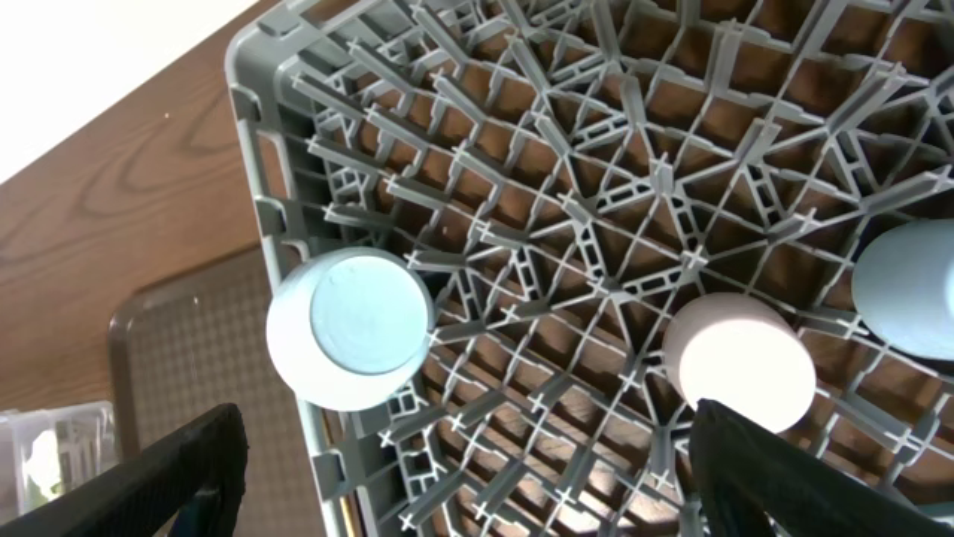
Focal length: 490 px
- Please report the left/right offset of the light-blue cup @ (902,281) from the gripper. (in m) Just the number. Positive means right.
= 0.206
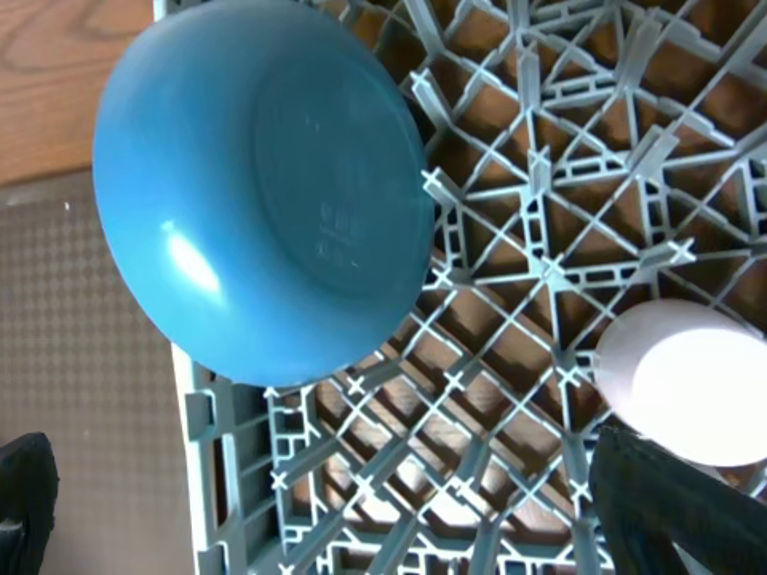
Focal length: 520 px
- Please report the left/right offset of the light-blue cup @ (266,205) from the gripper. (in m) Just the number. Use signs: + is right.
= -0.025
